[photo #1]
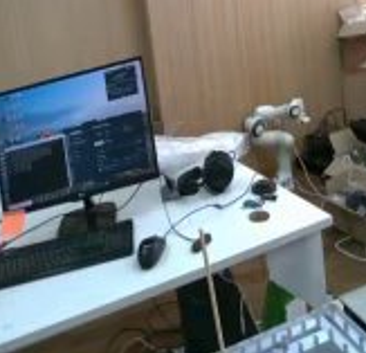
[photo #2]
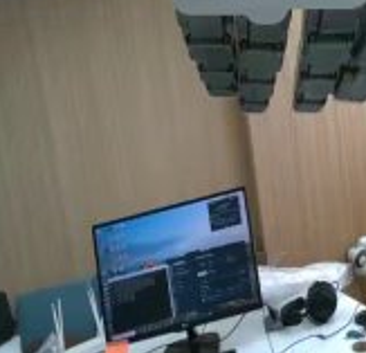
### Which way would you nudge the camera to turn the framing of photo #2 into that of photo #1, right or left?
right

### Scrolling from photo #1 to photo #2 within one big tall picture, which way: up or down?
up

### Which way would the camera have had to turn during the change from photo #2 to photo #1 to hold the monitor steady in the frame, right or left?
left

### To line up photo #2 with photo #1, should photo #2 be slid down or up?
up

